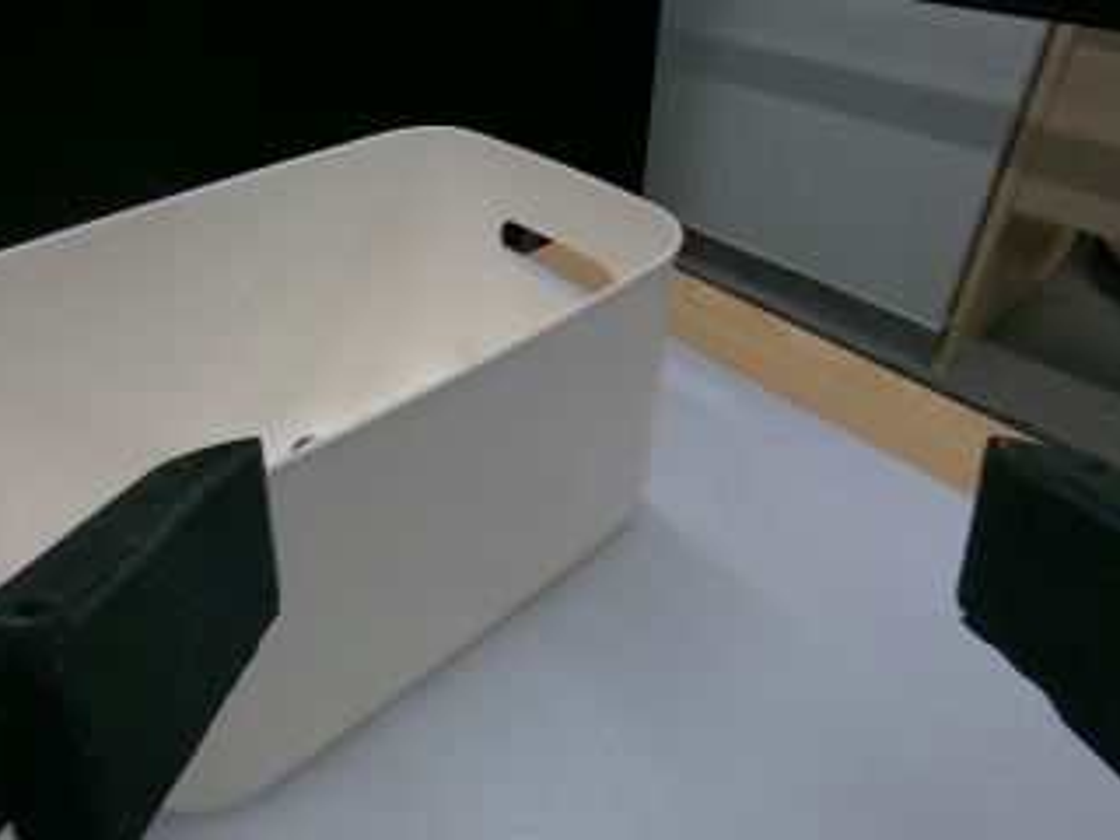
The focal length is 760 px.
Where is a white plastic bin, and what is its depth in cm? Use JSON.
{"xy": [299, 306], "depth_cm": 37.7}
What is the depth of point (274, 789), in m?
0.275
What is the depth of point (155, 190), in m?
0.880
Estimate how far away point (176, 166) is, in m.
0.880
